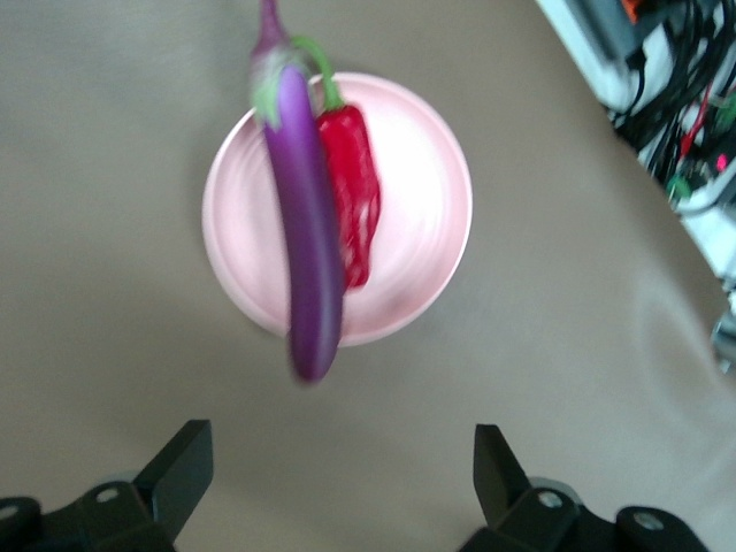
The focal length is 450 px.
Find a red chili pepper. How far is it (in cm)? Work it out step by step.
Location: (351, 191)
Opposite edges: (323, 54), (370, 268)
Apparent size = sqrt((370 - 323)^2 + (268 - 54)^2) = 219 px
Real size: about 15.4 cm
Distance from the camera = focal length * real size / apparent size = 450 * 15.4 / 219 = 31.6 cm
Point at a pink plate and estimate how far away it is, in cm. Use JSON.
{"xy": [426, 230], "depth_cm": 36.7}
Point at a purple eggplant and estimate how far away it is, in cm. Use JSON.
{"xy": [305, 230], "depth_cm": 29.7}
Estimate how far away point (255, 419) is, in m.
0.40
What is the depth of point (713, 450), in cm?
56.0
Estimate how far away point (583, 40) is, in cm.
35.7
